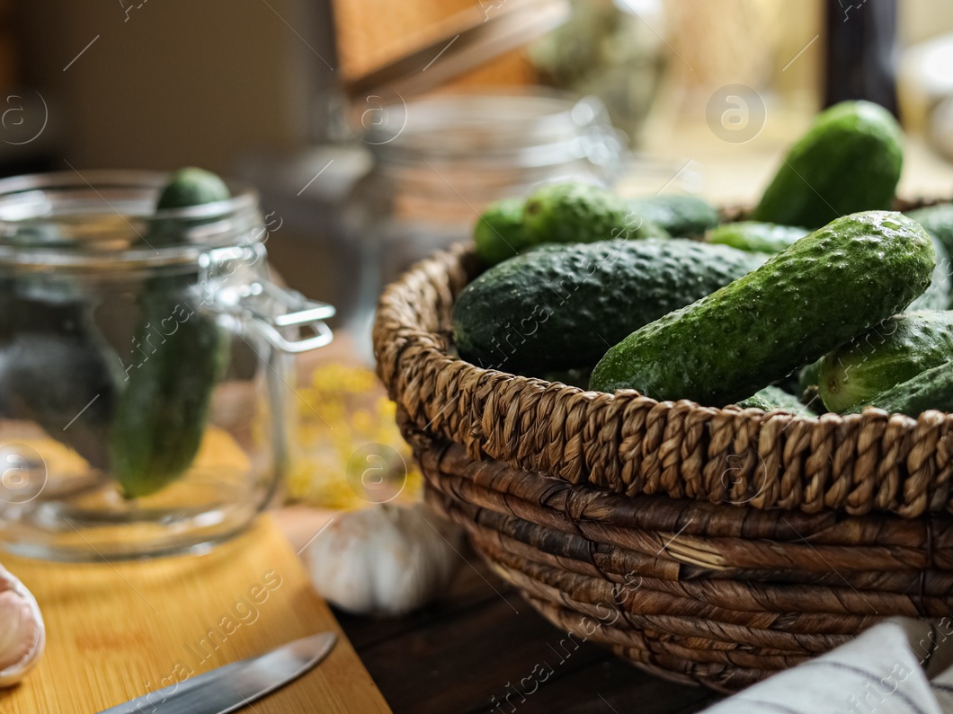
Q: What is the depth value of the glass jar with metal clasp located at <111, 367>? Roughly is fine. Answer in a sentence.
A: Relative to the camera, the glass jar with metal clasp located at <111, 367> sits at a depth of 0.58 metres.
